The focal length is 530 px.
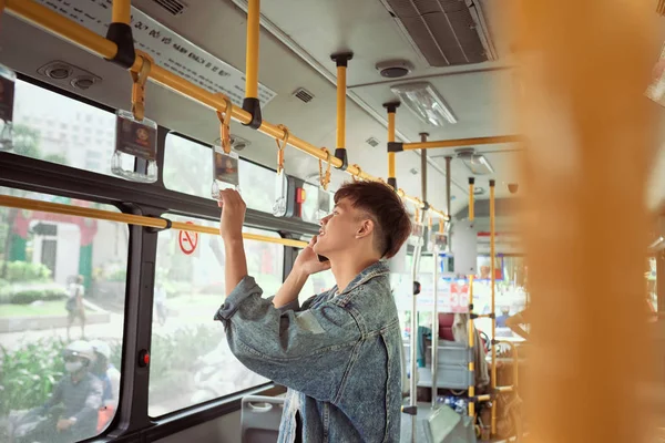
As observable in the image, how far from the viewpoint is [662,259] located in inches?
13.1

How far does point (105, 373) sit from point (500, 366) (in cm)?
483

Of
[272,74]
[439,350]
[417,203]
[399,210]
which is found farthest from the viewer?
[439,350]

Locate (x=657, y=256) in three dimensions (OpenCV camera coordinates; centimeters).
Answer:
(19, 2, 32)

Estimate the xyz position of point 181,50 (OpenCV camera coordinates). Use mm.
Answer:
(-670, -758, 2359)

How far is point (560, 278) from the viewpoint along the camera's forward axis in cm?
32

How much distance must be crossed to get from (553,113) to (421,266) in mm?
7948

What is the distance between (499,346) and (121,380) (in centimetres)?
509

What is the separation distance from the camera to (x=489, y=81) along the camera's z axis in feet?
10.4

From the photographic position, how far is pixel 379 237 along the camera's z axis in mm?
1599

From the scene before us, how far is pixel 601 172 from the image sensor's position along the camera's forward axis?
31 centimetres

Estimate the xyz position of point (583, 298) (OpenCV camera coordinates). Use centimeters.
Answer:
(15, 5, 31)

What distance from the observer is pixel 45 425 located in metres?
2.41

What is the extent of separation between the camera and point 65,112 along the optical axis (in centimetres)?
246

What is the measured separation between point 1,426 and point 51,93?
4.77ft

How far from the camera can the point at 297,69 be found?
2.96 m

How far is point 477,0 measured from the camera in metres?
2.20

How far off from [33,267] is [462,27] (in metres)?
2.22

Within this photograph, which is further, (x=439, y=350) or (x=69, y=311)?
(x=439, y=350)

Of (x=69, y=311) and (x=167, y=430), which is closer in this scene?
(x=69, y=311)

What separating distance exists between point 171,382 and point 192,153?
1381mm

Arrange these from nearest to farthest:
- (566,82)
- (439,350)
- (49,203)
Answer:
(566,82), (49,203), (439,350)

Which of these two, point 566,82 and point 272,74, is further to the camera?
point 272,74
